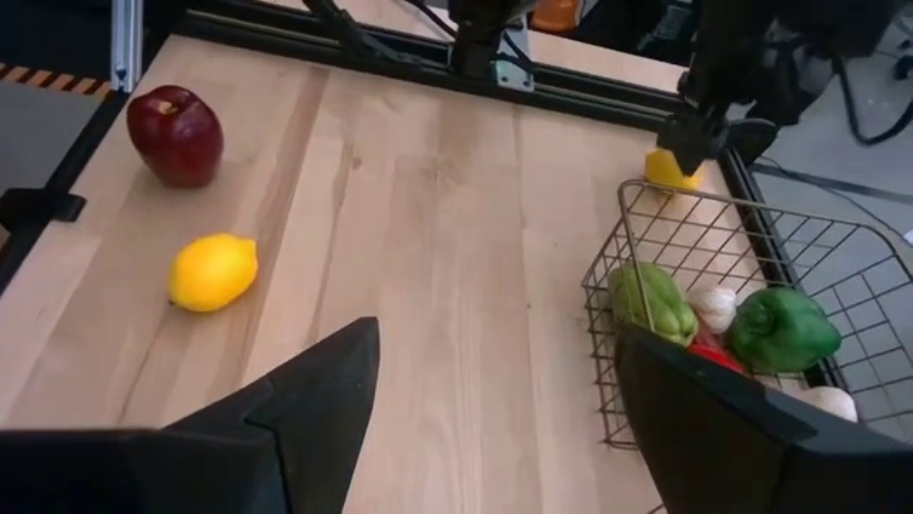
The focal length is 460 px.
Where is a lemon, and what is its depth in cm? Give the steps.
Pixel: (214, 269)
Edge pixels: (206, 312), (221, 233)
Size in pixels = sqrt((221 - 206)**2 + (312 - 233)**2) = 80 px
Actual size ~ 6.1 cm
Depth = focal length * actual size / size in pixels = 460 * 6.1 / 80 = 35.1 cm
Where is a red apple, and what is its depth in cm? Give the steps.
Pixel: (173, 122)
Edge pixels: (141, 156), (216, 118)
Size in pixels = sqrt((216 - 141)**2 + (156 - 118)**2) = 84 px
Actual size ~ 6.8 cm
Depth = focal length * actual size / size in pixels = 460 * 6.8 / 84 = 37.2 cm
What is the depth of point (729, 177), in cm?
61.7
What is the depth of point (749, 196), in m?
0.588
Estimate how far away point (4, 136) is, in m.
0.419
